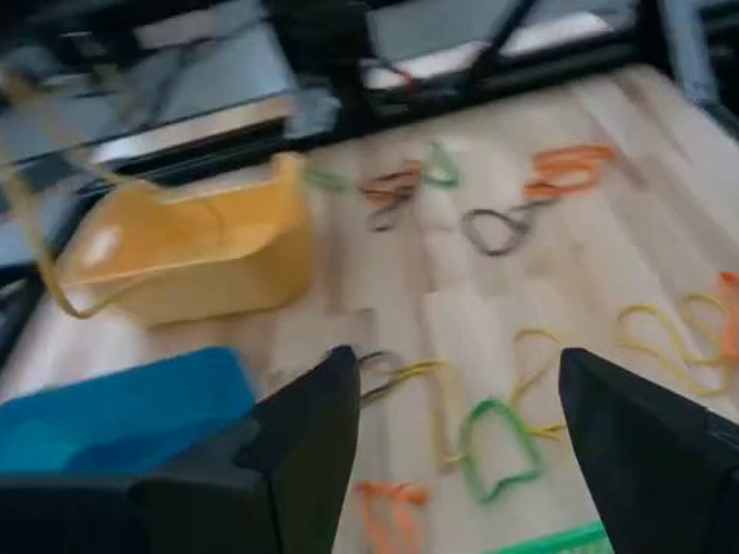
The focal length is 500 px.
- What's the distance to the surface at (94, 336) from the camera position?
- 0.500 m
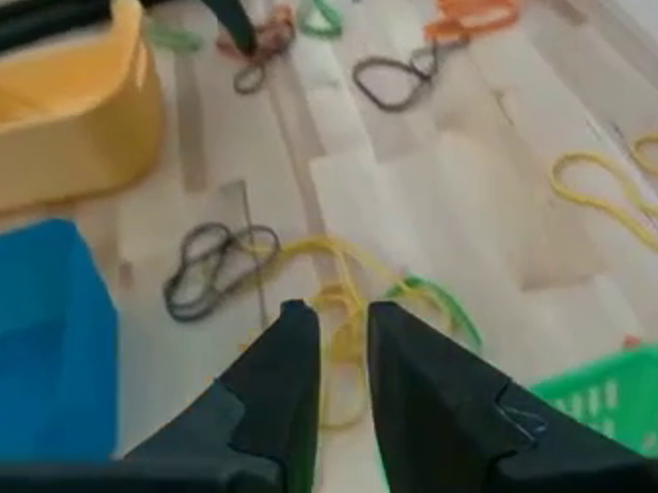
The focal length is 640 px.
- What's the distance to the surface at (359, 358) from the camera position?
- 0.322 m
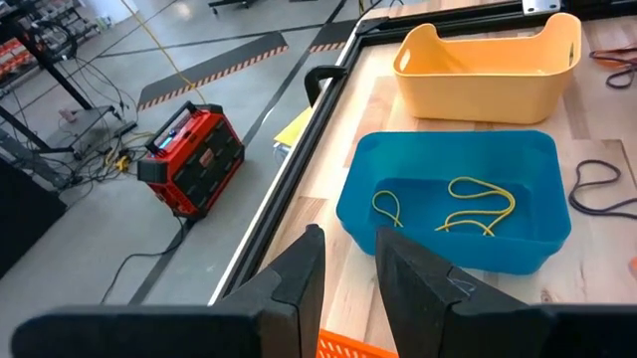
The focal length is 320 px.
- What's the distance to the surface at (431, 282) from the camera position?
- 0.066 m
